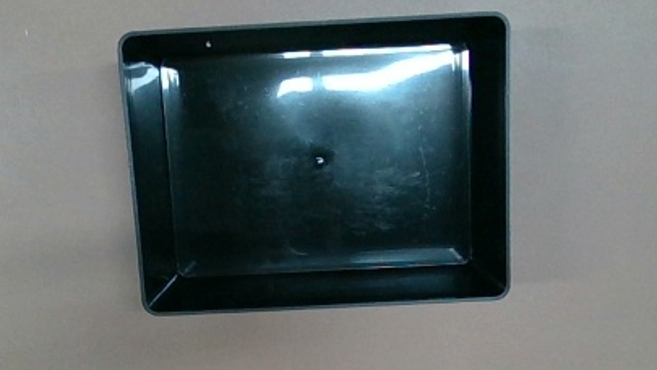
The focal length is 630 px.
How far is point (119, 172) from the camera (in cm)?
63.6
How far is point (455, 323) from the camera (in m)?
0.654
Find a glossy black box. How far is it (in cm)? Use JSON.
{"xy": [318, 164], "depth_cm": 62.8}
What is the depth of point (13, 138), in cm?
63.1
